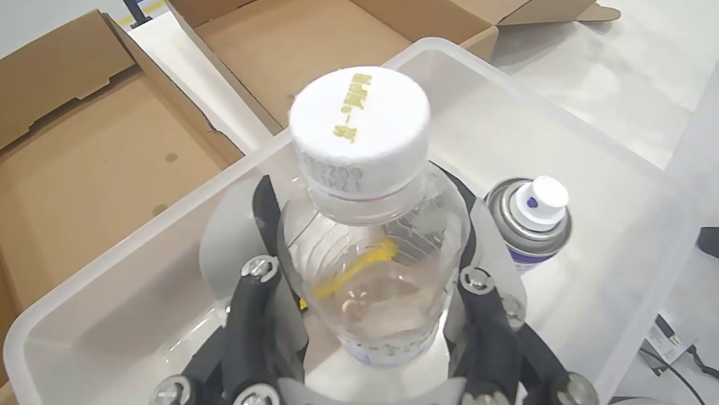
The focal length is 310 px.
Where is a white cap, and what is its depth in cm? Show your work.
Pixel: (537, 204)
Edges: (520, 223), (560, 183)
Apparent size = sqrt((560 - 520)^2 + (223 - 183)^2) = 57 px
Actual size: about 2.4 cm
Distance = focal length * actual size / apparent size = 310 * 2.4 / 57 = 13.1 cm
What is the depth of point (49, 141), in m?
0.31
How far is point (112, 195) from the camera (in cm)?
27.2
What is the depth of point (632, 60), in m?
0.36
